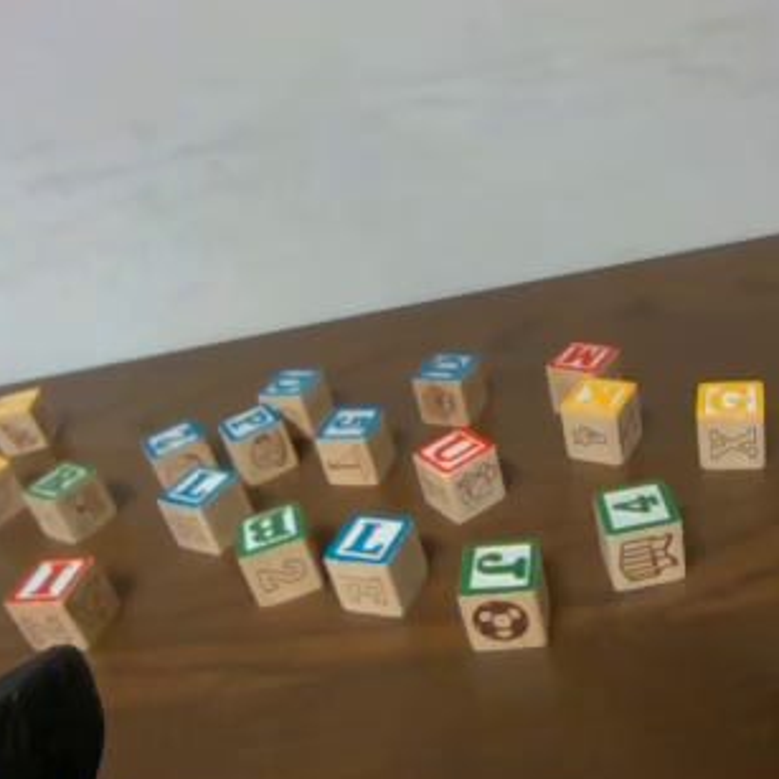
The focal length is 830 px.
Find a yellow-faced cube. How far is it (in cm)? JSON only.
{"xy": [600, 414], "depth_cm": 39.7}
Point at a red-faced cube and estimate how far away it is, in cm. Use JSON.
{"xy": [460, 468], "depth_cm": 38.3}
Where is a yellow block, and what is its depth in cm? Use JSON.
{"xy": [732, 399], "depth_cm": 38.5}
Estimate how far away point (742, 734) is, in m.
0.272
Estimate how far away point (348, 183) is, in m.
0.583
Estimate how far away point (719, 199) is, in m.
0.602
